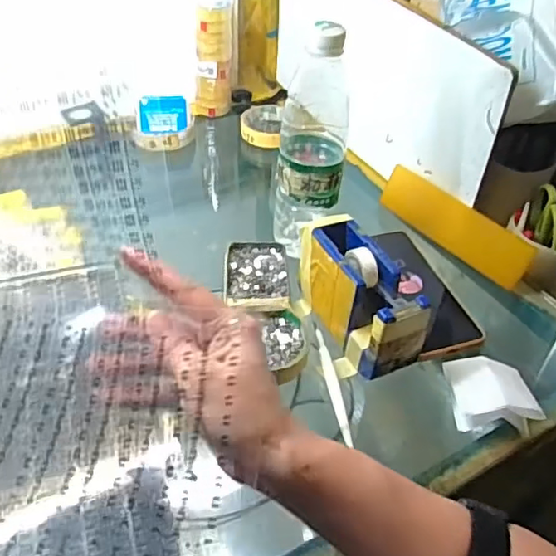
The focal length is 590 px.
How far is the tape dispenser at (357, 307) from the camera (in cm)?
50.7
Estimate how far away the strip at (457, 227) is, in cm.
63.3
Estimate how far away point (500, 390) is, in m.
0.461
